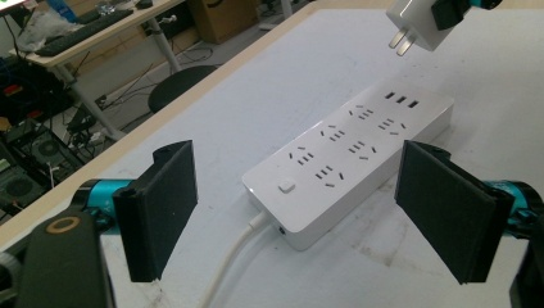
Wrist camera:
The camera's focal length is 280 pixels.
- gripper opening for the power strip: 9.0 cm
- the power strip camera distance: 25.2 cm
